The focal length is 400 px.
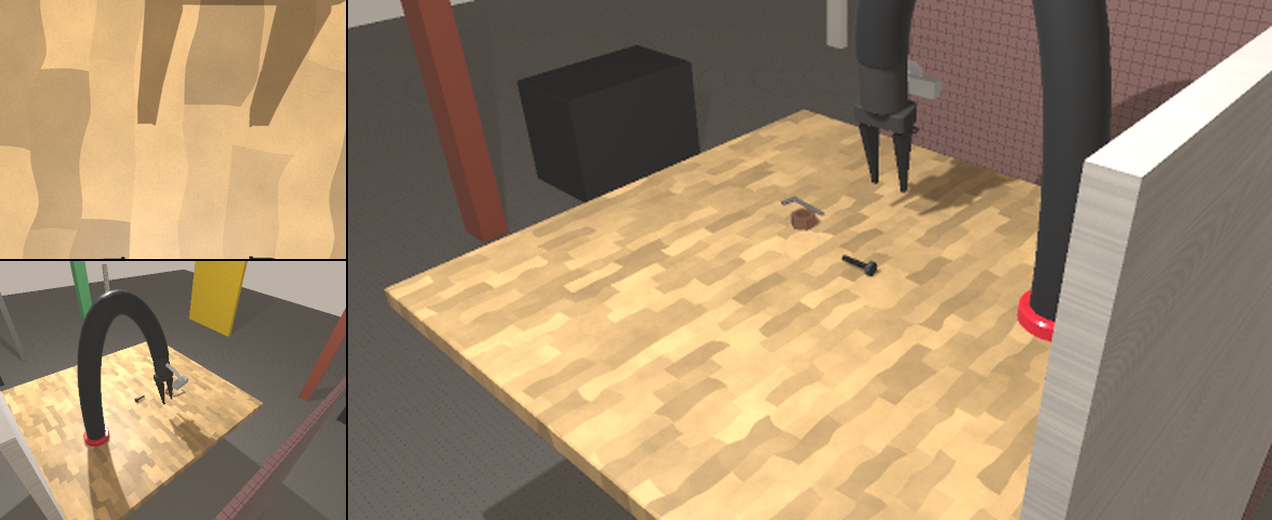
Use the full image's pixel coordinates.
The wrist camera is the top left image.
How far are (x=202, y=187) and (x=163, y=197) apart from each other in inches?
0.69

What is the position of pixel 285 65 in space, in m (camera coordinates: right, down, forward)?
(0.047, -0.026, 0.166)

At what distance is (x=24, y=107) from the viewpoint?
17.5cm

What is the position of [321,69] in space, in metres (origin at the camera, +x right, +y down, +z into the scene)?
(0.062, -0.025, 0.165)

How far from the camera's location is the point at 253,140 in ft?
0.559

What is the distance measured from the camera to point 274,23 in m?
0.164

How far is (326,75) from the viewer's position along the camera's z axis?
0.543 ft

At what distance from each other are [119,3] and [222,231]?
108mm

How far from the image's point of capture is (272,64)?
16.6cm

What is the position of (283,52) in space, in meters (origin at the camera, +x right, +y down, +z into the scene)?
(0.046, -0.032, 0.166)

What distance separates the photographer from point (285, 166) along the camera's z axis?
0.561 feet

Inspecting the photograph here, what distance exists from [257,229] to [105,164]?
72 millimetres

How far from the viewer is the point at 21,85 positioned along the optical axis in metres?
0.174

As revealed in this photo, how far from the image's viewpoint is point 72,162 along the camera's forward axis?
177 mm

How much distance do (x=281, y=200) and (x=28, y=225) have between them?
0.113 metres

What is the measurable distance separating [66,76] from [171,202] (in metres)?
0.071

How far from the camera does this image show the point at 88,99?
0.567 feet
